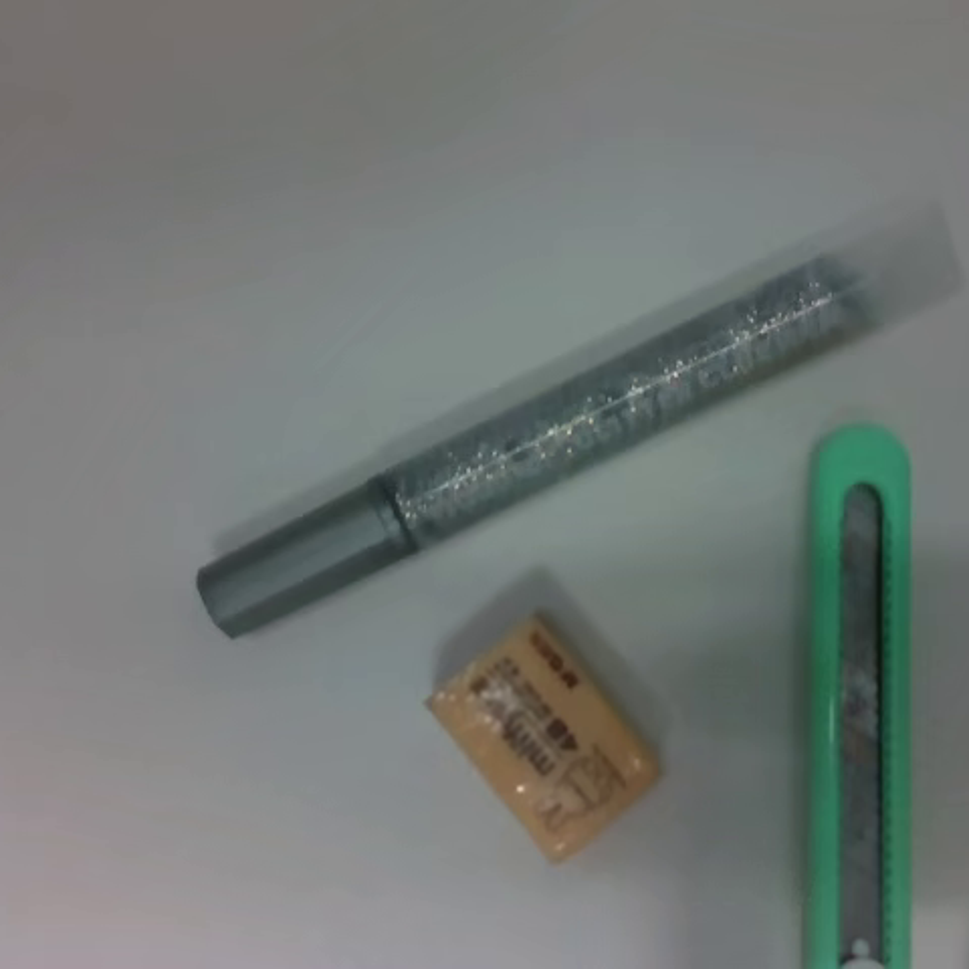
* **camera range to the tan eraser @ (542, 743):** 18.4cm.
* **3D distance between the silver glue stick @ (542, 453) and the tan eraser @ (542, 743):** 4.4cm.
* **the tan eraser @ (542, 743) overall length:** 3.2cm.
* **width across the tan eraser @ (542, 743):** 2.2cm.
